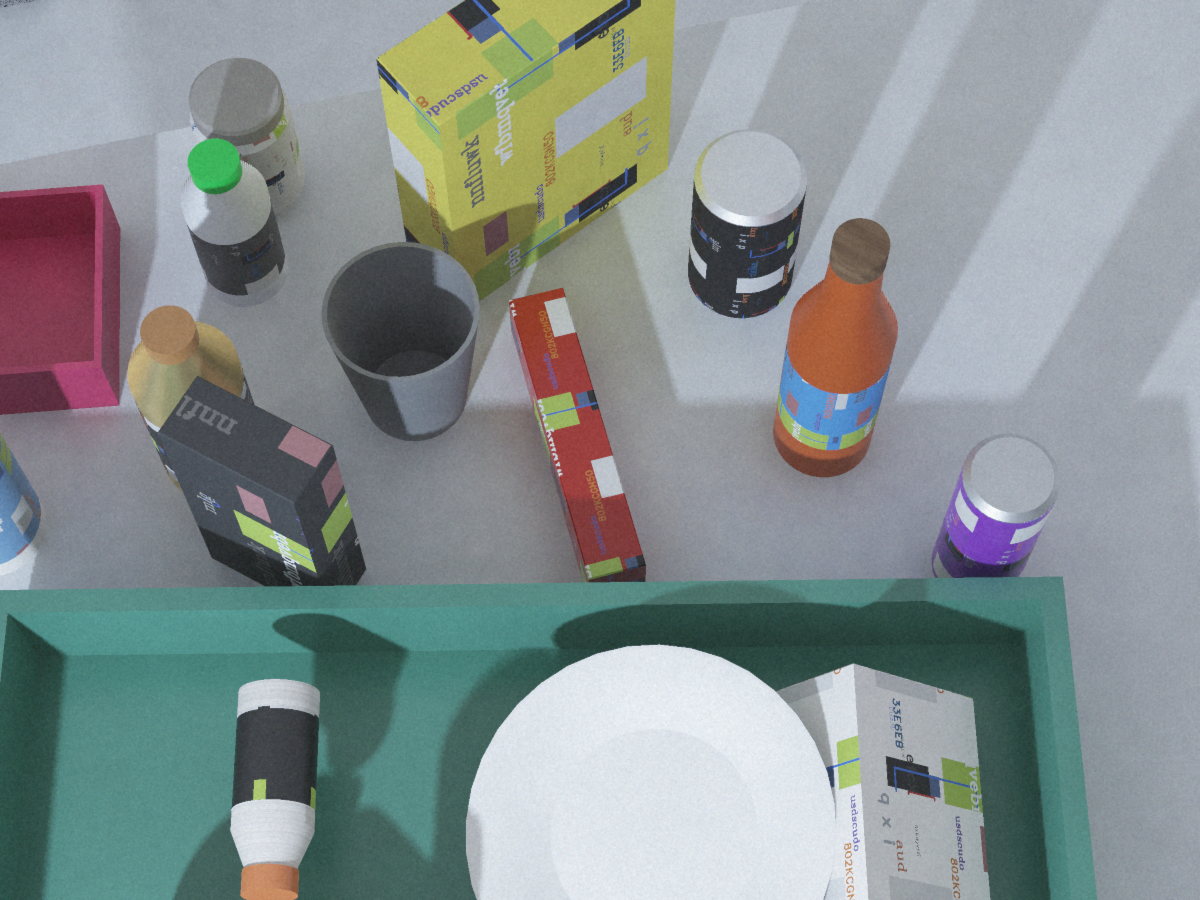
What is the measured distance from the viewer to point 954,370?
1.371m

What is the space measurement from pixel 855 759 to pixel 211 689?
382 mm

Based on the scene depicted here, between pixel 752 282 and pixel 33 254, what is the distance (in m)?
0.457

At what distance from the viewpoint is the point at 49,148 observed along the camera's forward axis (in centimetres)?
240.0

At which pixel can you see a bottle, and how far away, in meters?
[274,784], 1.166 meters

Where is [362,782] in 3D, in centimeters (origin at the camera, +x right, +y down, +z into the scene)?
(-13.5, 18.9, 126.0)

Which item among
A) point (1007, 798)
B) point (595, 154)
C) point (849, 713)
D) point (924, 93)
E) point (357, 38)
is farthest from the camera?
point (357, 38)

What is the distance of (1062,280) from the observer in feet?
4.585

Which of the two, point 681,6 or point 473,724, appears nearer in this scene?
point 473,724

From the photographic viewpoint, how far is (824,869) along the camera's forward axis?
1.145 meters

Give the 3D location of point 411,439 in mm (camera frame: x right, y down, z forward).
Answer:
(-115, -6, 1349)

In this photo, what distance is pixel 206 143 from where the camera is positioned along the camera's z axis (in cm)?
128.9

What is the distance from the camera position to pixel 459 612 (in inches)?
48.63

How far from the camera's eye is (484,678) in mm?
1285

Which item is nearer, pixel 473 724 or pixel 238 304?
pixel 473 724

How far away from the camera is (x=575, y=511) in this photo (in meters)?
1.287

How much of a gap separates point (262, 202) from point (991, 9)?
0.515 metres
